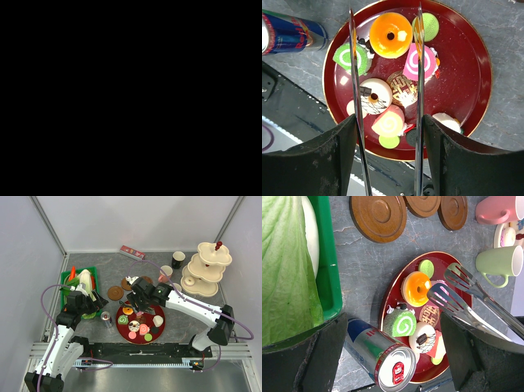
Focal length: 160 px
which of point column 432, row 139 and the red plate at column 467, row 82 does the camera see from farther away
=> That would be the red plate at column 467, row 82.
What's the straight distance from the red plate at column 467, row 82 over to the pink swirl roll at column 427, row 65?
=> Around 89 millimetres, point to point.
So how far away from us is the toy pastries at column 374, row 96 in this picture?
=> It's about 309 millimetres away.
Depth of the pink swirl roll at column 427, row 65 from the viewer?
=> It's about 256 millimetres away.
Please tell me the depth of point column 452, row 175 as seen from the camera.
=> Close to 78 millimetres.
Please give distance of point column 270, row 36 from the toy pastries at column 374, row 96.
=> Somewhere around 179 millimetres.
Is point column 505, row 27 less than 500 millimetres out from the lens? True or false?
=> true
